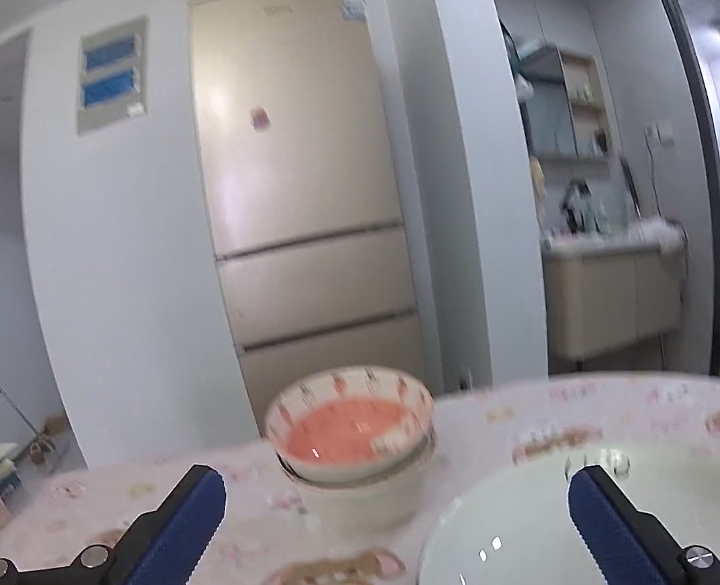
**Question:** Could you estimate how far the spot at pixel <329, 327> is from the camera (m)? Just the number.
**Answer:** 1.11

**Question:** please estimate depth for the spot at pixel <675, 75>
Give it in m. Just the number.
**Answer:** 1.35

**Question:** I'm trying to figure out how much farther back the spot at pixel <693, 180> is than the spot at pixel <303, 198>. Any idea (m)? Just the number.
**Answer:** 0.35

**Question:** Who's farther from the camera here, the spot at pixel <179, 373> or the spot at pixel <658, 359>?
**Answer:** spot at pixel <658, 359>

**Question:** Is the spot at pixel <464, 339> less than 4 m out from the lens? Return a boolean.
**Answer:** True

